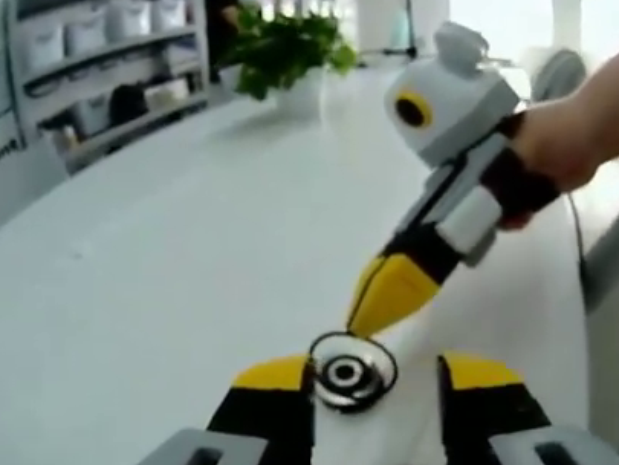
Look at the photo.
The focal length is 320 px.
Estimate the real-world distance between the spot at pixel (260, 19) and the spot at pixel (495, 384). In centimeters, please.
89.9cm.
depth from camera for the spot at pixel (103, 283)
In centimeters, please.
34.2cm.
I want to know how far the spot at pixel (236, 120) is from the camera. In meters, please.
0.944m.
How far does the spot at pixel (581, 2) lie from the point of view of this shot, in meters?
2.607m.
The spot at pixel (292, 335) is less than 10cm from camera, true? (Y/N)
N.
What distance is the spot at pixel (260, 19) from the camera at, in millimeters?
717mm.
